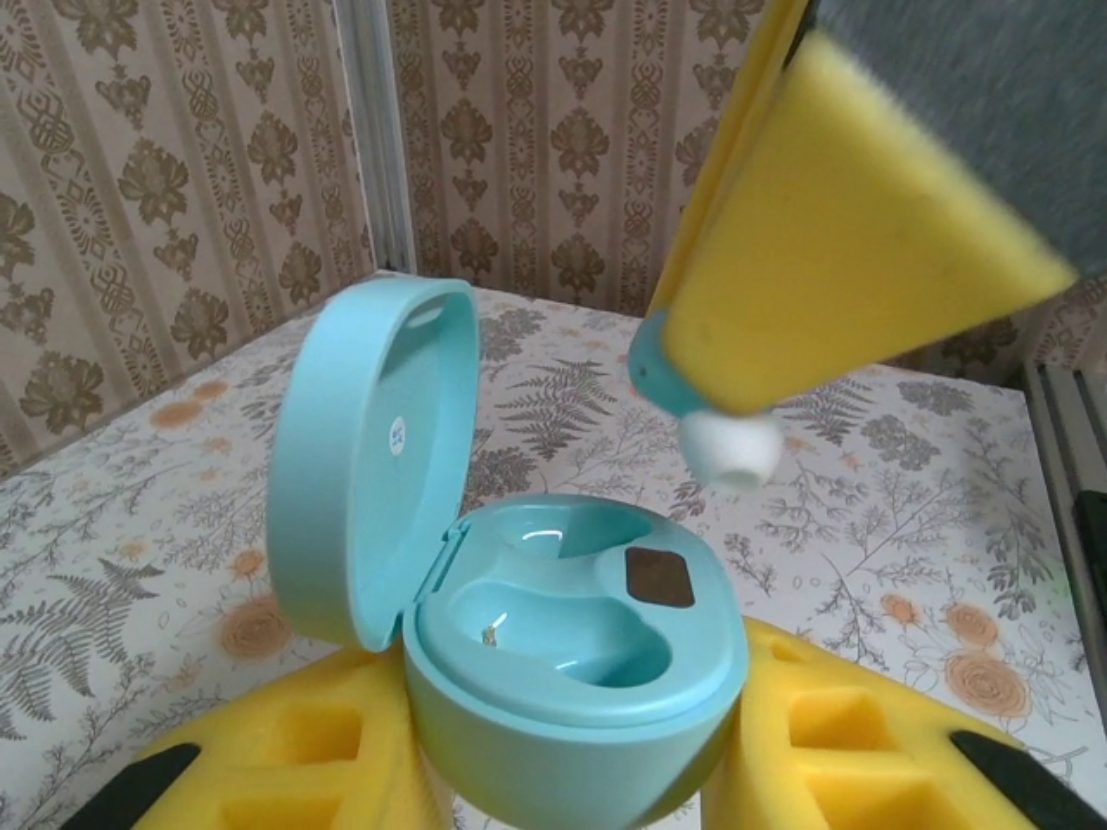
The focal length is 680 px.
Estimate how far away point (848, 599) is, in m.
0.402
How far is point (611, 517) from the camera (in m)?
0.106
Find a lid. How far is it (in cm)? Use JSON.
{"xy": [377, 535], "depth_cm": 8.2}
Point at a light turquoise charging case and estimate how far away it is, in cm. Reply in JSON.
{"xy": [571, 623], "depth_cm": 8.0}
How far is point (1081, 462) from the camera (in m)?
0.511
